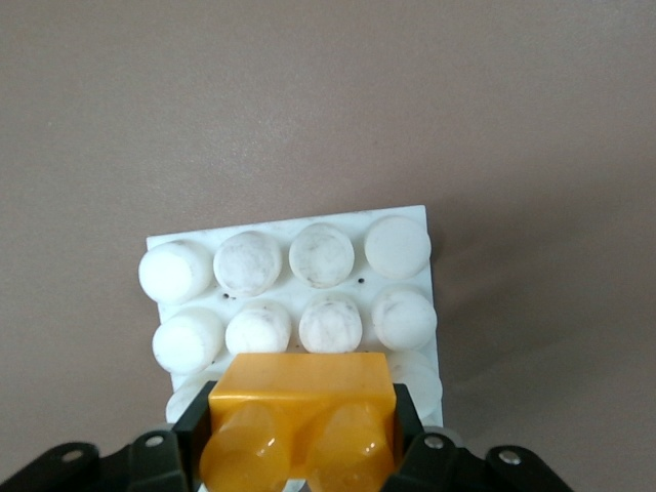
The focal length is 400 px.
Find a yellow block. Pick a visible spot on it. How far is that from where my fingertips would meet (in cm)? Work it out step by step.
Where the fingertips would meet: at (306, 400), depth ≈ 16.4 cm
Yellow block: at (297, 415), depth ≈ 13.1 cm
Ahead = object depth - fingertip depth = 13.1 - 16.4 = -3.3 cm
Right of the fingertips ≈ -0.1 cm
Down from the fingertips ≈ -0.8 cm
Total distance = √(ahead² + right² + down²) = √((-3.3)² + (-0.1)² + (-0.8)²) = 3.4 cm
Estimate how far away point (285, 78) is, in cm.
17.9
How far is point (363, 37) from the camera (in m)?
0.18
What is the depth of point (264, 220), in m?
0.19
